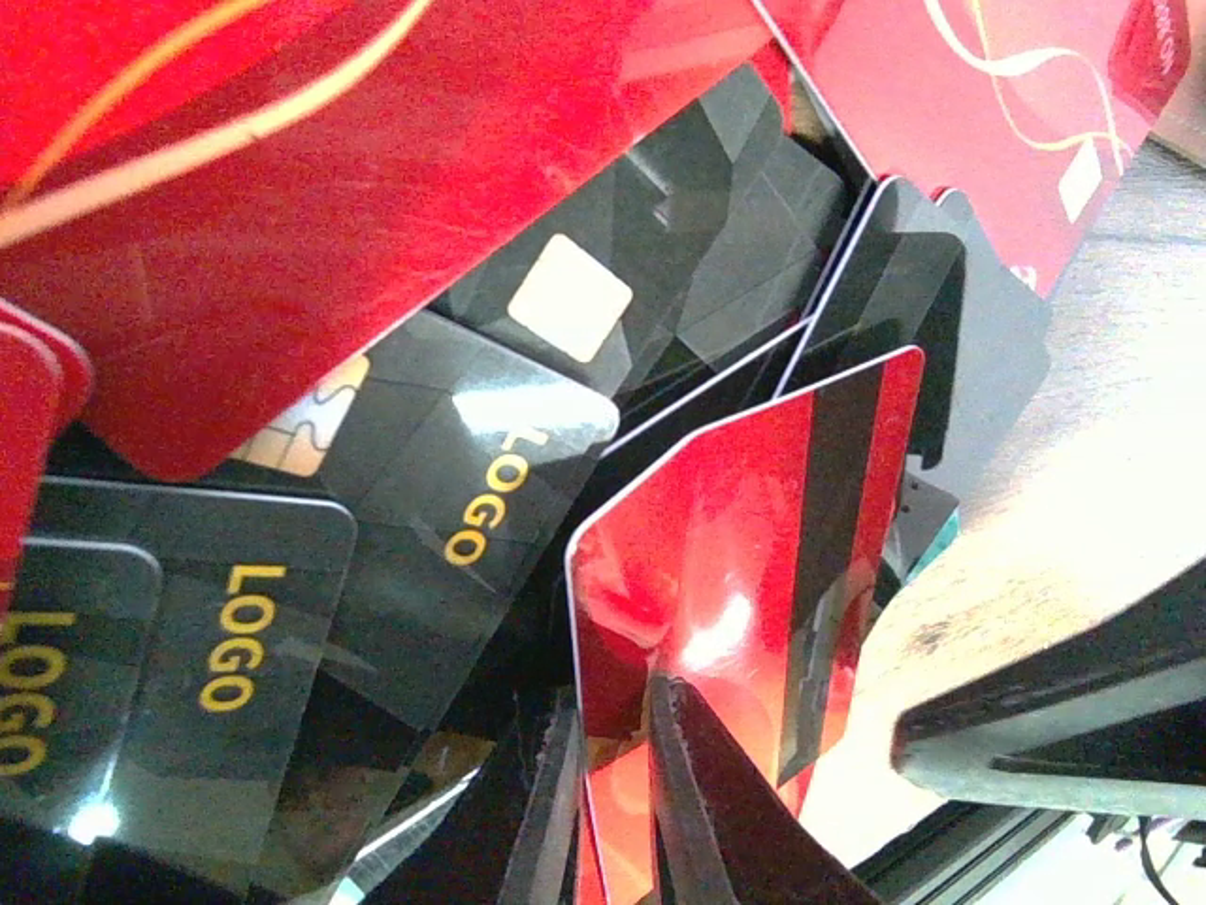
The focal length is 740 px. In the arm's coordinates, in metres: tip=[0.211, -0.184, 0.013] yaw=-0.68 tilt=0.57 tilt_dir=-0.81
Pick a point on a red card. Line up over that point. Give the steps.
Red card: pixel (722, 575)
Spot straight below the gripper: (615, 728)
Offset right in the image ≈ 0.014 m
Offset up in the image ≈ 0.021 m
Image right, in the arm's axes = (cos(yaw), sin(yaw)) = (cos(-0.68), sin(-0.68)) = (0.778, -0.629)
Image up, in the arm's axes = (-sin(yaw), cos(yaw)) = (0.629, 0.778)
Move = offset right × image right + offset up × image up = 0.014 × (0.778, -0.629) + 0.021 × (0.629, 0.778) = (0.024, 0.008) m
New position = tip + move = (0.211, -0.184) + (0.024, 0.008) = (0.235, -0.176) m
Length of the move = √(0.024² + 0.008²) = 0.025 m
Lined up before the move (within 0.02 m)? 0.025 ≥ 0.02, so no
